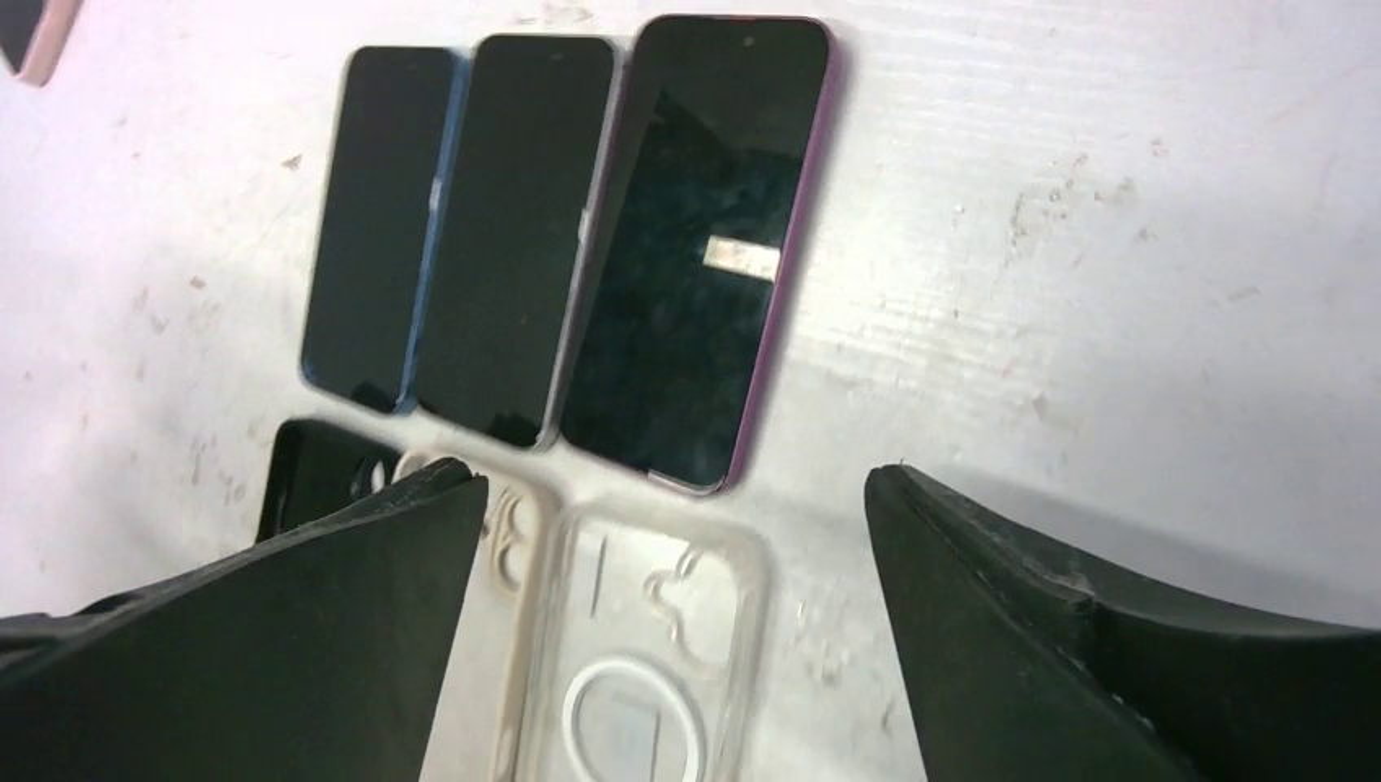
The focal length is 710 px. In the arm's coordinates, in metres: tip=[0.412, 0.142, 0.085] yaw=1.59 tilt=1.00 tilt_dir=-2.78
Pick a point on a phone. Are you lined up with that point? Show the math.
Phone: at (717, 126)
Going straight down, the gripper lands at: (786, 460)
Error right in the image ≈ -0.018 m
Error up in the image ≈ 0.103 m
Image right, in the arm's axes = (cos(yaw), sin(yaw)) = (cos(1.59), sin(1.59)) = (-0.019, 1.000)
Image up, in the arm's axes = (-sin(yaw), cos(yaw)) = (-1.000, -0.019)
Move = error right × image right + error up × image up = -0.018 × (-0.019, 1.000) + 0.103 × (-1.000, -0.019) = (-0.103, -0.020) m
Goal = tip + move = (0.412, 0.142) + (-0.103, -0.020) = (0.309, 0.122) m
Length of the move = √((-0.103)² + (-0.020)²) = 0.105 m
Lined up (within 0.02 m)? 0.105 ≥ 0.02, so no
